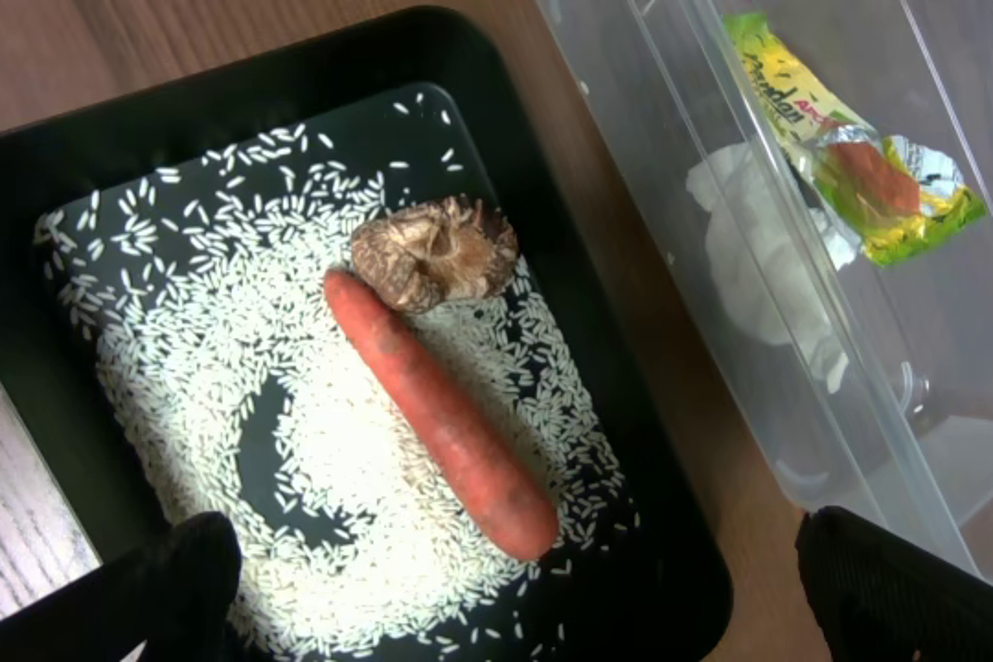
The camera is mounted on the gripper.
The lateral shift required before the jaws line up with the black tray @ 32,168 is 15.6 cm to the left.
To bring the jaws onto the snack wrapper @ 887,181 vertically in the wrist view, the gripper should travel 2.4 cm up.
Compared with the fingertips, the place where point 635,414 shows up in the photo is higher.
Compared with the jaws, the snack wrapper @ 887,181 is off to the right.
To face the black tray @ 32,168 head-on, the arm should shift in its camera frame up.
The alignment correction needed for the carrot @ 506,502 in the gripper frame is 0.5 cm to the left and 8.3 cm down.
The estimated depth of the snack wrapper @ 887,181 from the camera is 23.0 cm.
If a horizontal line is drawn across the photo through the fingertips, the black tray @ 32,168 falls above it.
